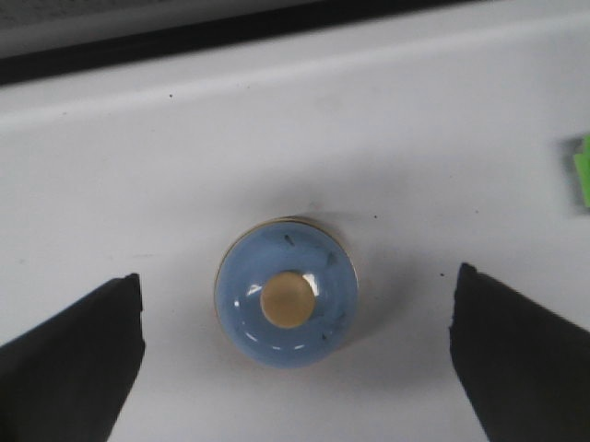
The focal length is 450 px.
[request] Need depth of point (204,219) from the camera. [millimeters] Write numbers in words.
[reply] Two hundred nineteen millimetres
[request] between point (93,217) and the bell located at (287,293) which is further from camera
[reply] Point (93,217)
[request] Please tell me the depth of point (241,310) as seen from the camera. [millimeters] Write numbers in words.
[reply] One hundred eighty millimetres
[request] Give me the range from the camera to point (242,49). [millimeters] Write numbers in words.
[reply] Two hundred thirty-one millimetres
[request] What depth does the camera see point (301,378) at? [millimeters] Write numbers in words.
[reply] Two hundred ten millimetres
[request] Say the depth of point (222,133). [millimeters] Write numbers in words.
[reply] Two hundred twenty-five millimetres
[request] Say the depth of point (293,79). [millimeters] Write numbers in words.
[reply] Two hundred twenty-nine millimetres
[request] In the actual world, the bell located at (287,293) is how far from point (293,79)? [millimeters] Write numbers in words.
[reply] One hundred eleven millimetres
